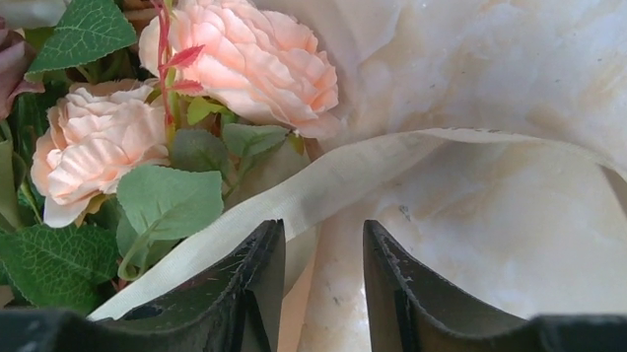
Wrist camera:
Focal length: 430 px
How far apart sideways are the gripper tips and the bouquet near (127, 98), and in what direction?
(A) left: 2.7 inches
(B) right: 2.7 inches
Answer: A
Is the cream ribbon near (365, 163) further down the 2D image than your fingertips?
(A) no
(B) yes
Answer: A
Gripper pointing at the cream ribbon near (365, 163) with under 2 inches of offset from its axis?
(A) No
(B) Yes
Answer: B
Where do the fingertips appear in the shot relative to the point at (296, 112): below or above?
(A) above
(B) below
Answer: B
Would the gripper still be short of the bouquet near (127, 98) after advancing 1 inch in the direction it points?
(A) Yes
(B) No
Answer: A
